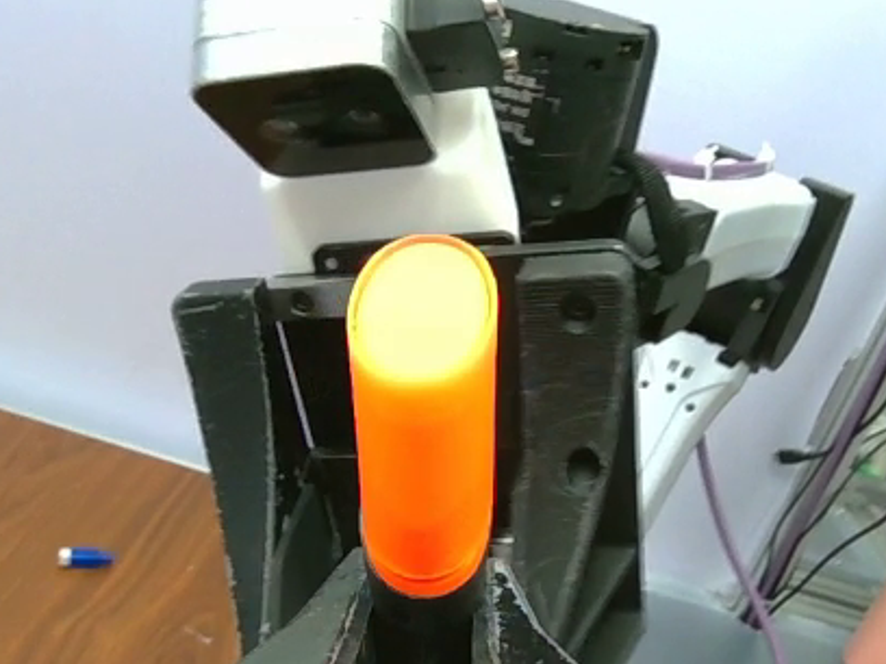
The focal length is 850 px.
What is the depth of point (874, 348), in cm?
78.2
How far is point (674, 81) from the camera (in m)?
0.72
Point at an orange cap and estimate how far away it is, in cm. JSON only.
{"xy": [422, 311], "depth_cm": 8.7}
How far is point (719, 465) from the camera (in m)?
0.87
